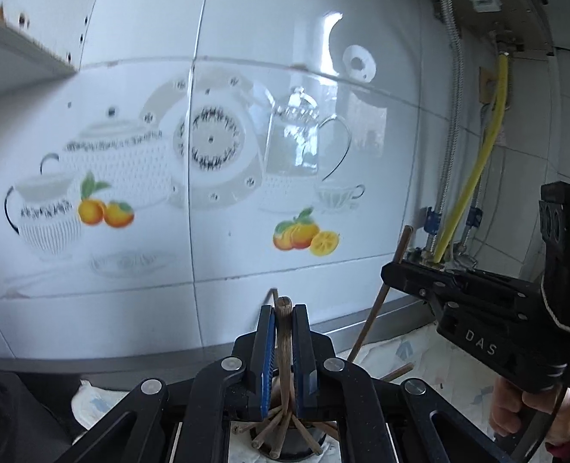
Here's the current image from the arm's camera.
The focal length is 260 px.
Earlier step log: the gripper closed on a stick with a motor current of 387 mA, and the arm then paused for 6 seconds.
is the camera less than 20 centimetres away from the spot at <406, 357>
nope
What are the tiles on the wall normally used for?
Protecting and decorating the wall.
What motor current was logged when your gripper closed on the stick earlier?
The logged motor current was 387 mA.
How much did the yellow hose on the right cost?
Can't tell from the photo.
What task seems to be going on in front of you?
Thin wooden sticks or utensils seem to be being put into or taken out of a dark holder on the counter.
